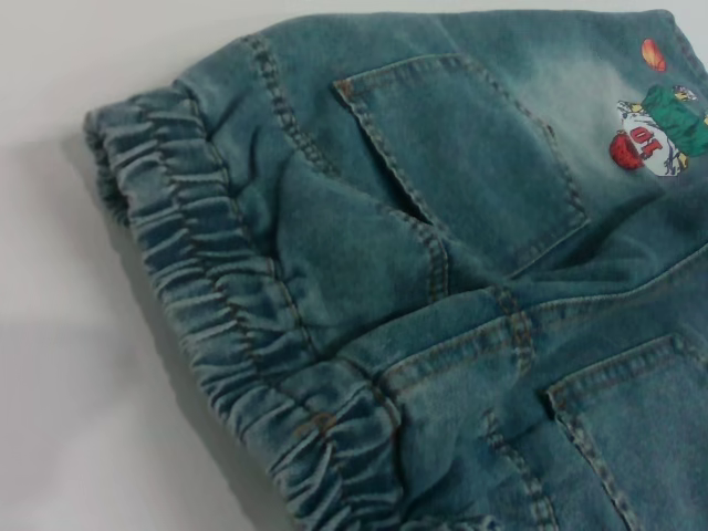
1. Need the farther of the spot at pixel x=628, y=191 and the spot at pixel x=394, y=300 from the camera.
The spot at pixel x=628, y=191
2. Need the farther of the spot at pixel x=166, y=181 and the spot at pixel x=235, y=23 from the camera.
The spot at pixel x=235, y=23
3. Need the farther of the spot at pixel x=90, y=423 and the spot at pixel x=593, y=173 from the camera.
The spot at pixel x=593, y=173
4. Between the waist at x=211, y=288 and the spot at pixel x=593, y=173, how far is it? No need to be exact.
About 26cm
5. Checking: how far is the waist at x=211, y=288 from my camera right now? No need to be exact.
About 25cm
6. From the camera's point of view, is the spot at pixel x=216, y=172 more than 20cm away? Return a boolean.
True
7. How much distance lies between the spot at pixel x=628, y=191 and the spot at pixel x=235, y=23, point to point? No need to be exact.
About 25cm
